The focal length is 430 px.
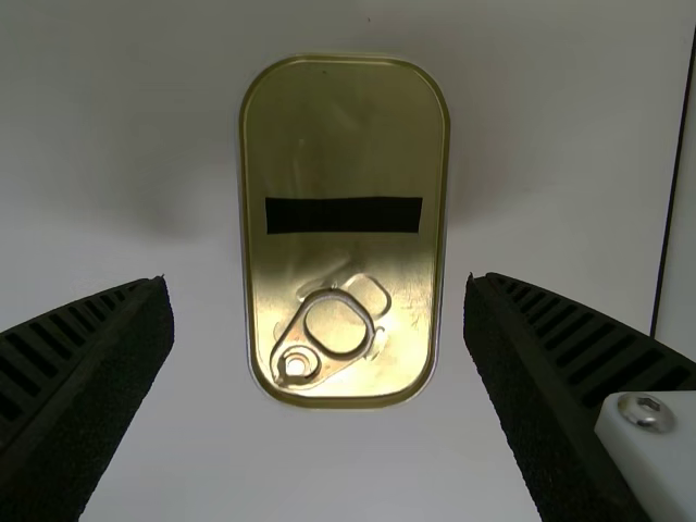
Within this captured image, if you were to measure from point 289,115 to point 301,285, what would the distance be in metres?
0.047

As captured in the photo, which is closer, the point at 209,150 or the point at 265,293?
the point at 265,293

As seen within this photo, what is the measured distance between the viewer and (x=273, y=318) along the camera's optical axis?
0.126 metres

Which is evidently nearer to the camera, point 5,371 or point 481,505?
point 5,371

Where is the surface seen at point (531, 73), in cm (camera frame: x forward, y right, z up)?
(15.7, 6.7, 6.9)

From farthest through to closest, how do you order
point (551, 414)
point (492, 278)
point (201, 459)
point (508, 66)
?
point (201, 459)
point (508, 66)
point (492, 278)
point (551, 414)

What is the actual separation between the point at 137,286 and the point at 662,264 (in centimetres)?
20.0

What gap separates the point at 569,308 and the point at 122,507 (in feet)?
0.685

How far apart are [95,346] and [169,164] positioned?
0.299 feet

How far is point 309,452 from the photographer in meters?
0.192

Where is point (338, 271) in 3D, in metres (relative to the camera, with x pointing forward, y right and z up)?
(0.124, -0.003, -0.003)

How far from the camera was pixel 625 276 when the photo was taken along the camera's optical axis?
0.591 ft

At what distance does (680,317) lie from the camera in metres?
0.180

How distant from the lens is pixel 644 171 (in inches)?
6.64

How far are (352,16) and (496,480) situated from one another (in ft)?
0.688

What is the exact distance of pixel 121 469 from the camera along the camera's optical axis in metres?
0.188

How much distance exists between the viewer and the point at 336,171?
116 mm

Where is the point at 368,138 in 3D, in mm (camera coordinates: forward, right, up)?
(114, 5, 33)

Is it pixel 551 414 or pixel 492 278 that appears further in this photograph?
pixel 492 278

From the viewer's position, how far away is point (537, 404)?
0.073m

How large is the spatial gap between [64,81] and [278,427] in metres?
0.158

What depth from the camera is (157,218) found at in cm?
16.1

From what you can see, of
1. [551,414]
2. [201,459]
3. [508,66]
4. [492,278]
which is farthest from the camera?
[201,459]
